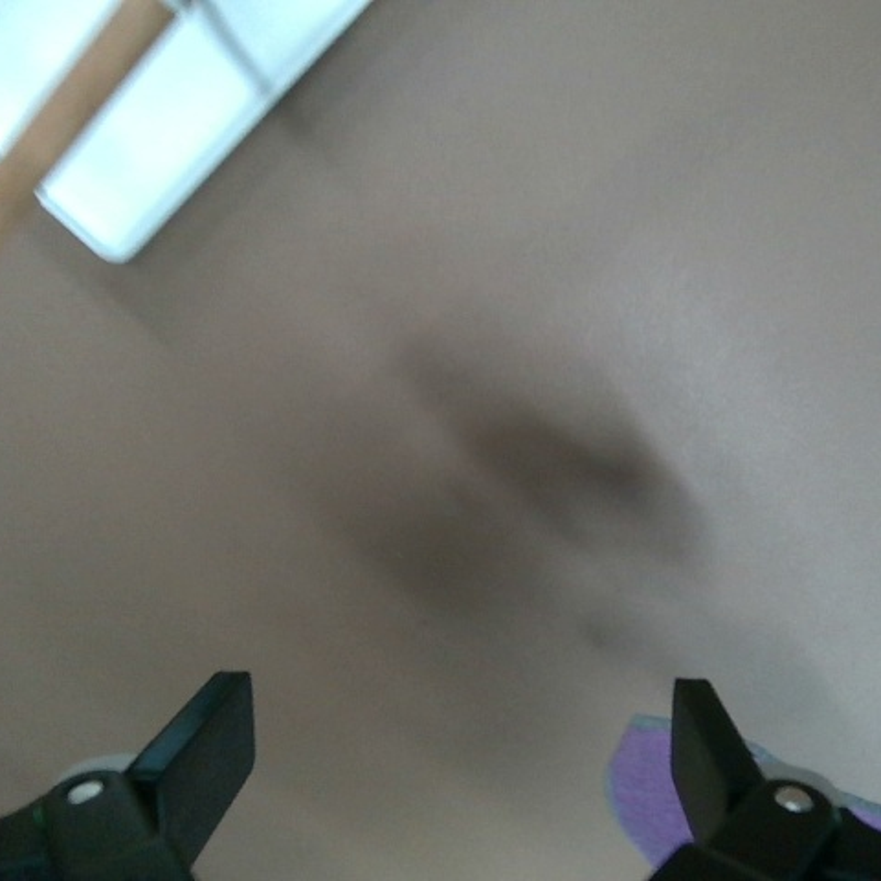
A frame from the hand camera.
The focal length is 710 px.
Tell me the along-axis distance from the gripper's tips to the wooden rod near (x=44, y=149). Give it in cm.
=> About 6.7 cm along the axis.
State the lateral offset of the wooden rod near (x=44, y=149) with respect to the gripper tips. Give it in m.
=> Close to 0.133 m left.
